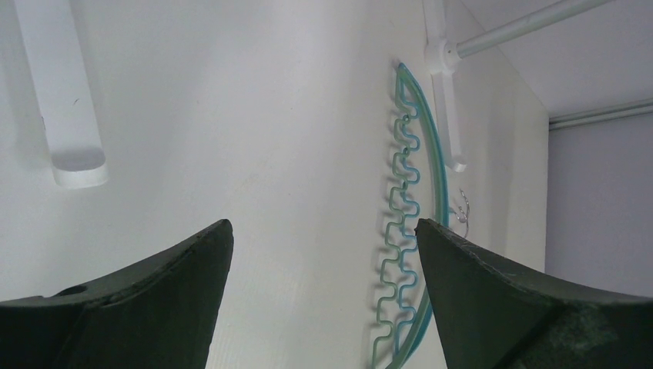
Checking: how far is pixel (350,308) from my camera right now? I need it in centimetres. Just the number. 38.6
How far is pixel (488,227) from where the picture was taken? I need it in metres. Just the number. 0.621
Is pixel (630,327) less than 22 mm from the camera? No.
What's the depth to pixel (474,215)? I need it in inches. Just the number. 23.2
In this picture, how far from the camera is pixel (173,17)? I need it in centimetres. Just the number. 28.1
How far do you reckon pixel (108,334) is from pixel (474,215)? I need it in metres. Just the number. 0.608
